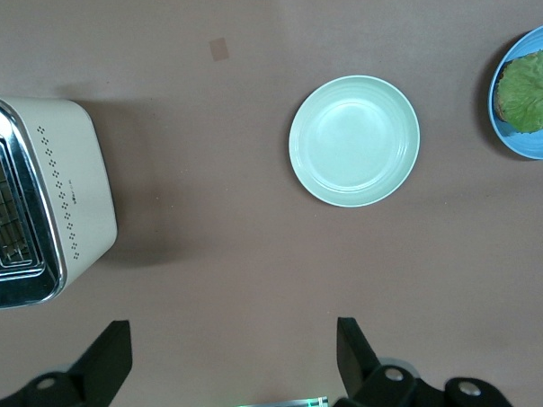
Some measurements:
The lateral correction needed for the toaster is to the left.
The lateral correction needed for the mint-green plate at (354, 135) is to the right.
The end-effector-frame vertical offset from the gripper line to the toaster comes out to 1.6 cm up.
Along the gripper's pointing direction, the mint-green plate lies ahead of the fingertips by 39.0 cm.
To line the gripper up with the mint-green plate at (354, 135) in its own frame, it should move 16.0 cm right and 12.2 cm up.
